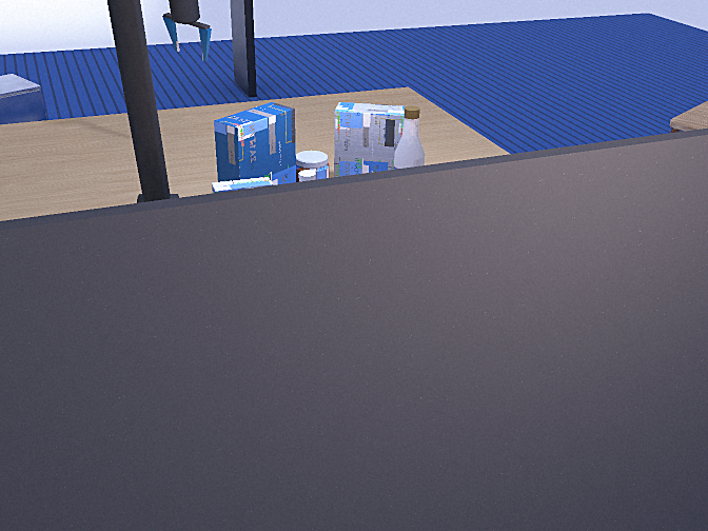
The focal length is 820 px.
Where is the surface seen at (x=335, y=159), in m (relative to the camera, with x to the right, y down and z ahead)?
(-0.039, -0.222, 1.709)

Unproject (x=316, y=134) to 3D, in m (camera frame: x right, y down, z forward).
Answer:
(-0.096, -0.337, 2.098)

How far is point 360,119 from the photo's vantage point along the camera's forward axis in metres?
1.660

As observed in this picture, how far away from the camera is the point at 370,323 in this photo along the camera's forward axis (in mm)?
925

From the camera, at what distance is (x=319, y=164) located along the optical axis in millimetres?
1636

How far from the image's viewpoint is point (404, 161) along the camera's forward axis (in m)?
1.579

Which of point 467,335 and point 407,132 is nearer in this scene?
point 467,335

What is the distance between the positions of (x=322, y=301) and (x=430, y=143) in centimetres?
123.7

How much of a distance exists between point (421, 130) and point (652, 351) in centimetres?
114.0

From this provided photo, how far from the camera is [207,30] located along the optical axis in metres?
1.703

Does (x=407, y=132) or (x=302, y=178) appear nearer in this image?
(x=302, y=178)

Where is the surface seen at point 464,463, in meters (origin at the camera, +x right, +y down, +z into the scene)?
(0.148, 0.266, 1.094)

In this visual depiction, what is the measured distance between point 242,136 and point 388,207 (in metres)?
0.674

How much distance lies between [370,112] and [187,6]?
43.8 cm

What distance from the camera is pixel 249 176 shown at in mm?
1517

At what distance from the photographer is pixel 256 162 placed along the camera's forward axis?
152.1 cm

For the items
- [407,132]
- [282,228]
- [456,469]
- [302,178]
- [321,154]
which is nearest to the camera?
[282,228]

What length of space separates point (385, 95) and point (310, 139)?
1.449 ft

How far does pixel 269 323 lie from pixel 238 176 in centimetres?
67.6

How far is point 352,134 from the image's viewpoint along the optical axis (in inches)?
66.04

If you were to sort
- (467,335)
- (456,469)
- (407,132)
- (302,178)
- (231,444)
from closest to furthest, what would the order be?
1. (231,444)
2. (467,335)
3. (456,469)
4. (302,178)
5. (407,132)

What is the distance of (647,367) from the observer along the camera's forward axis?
1148 millimetres

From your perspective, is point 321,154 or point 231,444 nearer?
point 231,444
